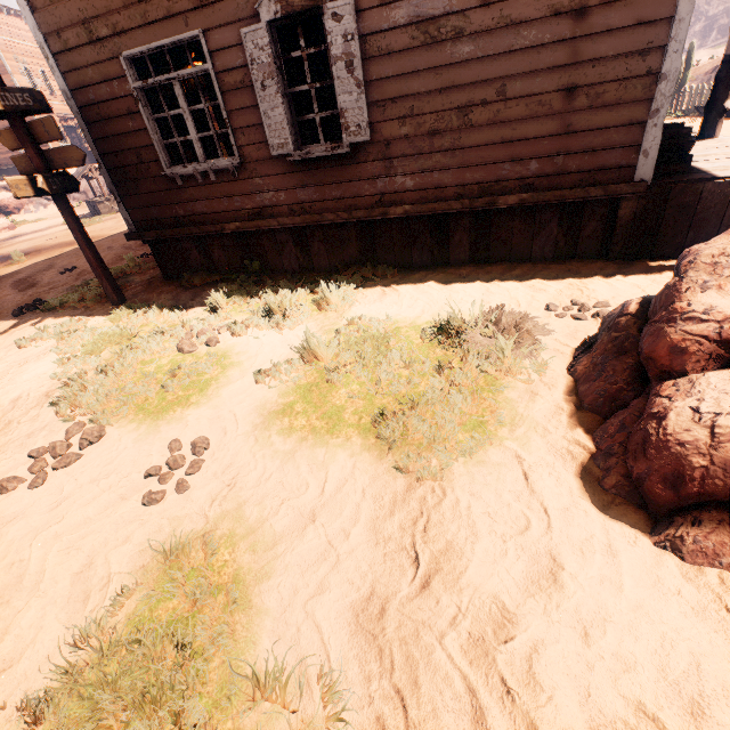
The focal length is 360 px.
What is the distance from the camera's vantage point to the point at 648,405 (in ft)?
7.19

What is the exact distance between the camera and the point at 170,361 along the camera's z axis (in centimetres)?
437

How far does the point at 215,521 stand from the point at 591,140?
546cm

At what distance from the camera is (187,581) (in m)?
2.11

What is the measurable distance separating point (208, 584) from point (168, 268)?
22.2ft

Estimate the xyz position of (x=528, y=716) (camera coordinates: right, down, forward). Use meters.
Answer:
(0.64, 1.38, 1.43)

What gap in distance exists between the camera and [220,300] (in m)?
5.26

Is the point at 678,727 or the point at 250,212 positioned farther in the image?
the point at 250,212

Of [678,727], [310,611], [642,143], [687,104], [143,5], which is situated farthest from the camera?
[687,104]

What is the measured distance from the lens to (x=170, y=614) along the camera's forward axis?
1.95m

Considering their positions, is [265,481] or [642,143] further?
[642,143]

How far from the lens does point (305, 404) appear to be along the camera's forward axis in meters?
3.29

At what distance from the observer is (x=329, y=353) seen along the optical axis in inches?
148

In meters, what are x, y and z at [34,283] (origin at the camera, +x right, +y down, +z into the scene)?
(-8.18, -2.02, 9.04)

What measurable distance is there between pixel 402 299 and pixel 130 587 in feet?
12.9

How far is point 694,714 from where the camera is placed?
140cm

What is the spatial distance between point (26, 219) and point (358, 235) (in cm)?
3027

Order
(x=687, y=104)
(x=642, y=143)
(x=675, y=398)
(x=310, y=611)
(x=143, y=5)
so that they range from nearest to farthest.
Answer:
(x=310, y=611) < (x=675, y=398) < (x=642, y=143) < (x=143, y=5) < (x=687, y=104)

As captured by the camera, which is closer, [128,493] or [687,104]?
[128,493]

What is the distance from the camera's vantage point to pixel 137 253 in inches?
398

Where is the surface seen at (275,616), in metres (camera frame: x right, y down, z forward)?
(-0.47, 1.31, 1.90)

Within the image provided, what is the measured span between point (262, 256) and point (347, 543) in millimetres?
5484

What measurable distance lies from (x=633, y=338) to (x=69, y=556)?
420 centimetres
